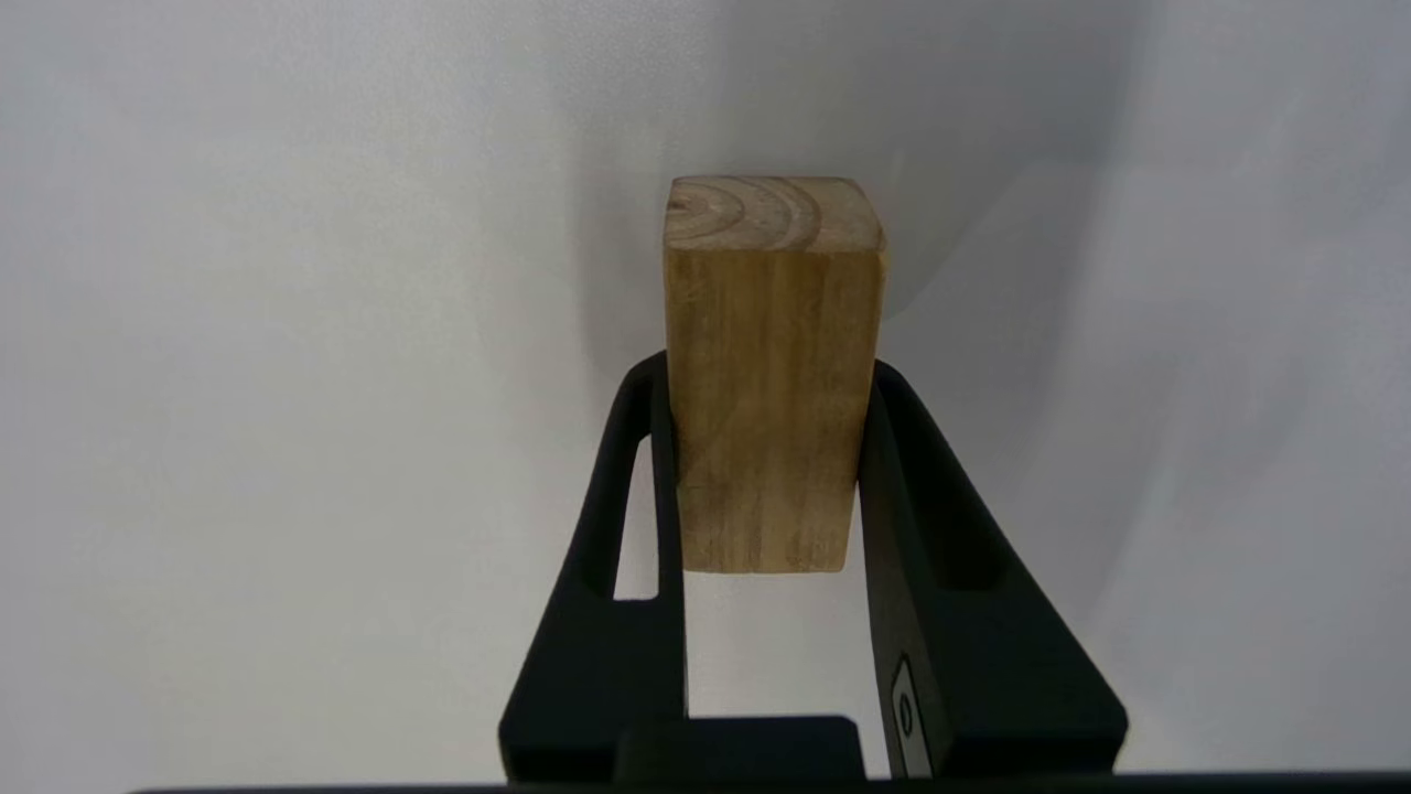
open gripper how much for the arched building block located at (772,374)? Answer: Approx. 2.9 cm.
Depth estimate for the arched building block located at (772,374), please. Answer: Approx. 10.1 cm.
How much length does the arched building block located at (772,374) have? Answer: Approx. 6.6 cm.
